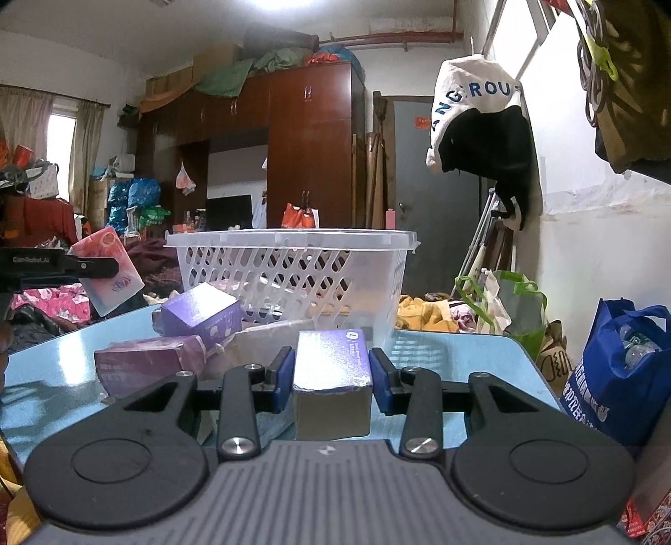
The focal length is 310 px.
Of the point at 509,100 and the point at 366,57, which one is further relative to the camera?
the point at 366,57

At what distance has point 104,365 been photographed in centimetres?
14.9

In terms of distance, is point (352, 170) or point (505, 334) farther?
point (352, 170)

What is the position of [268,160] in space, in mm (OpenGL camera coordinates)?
(-575, 1067, -2650)

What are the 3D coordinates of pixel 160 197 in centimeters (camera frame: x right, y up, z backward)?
(-193.5, 91.9, -308.0)

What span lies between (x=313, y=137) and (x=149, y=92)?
2.428m

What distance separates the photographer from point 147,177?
3.105 metres

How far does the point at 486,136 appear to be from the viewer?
1.150m

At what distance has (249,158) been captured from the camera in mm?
3152

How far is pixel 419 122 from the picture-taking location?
2.521m

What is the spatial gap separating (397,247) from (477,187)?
2.707 m

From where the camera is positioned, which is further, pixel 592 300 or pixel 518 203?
pixel 518 203

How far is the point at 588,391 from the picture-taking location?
15.05 inches

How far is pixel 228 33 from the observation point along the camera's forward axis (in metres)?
2.563

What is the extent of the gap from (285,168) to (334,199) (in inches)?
20.85

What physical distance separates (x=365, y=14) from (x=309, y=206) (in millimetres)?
2199

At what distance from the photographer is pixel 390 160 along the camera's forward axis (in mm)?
2749

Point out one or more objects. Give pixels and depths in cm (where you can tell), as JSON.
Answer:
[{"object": "table", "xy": [457, 348], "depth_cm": 33.2}, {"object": "purple box", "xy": [333, 377]}, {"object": "basket", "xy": [293, 268], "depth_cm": 28.6}]
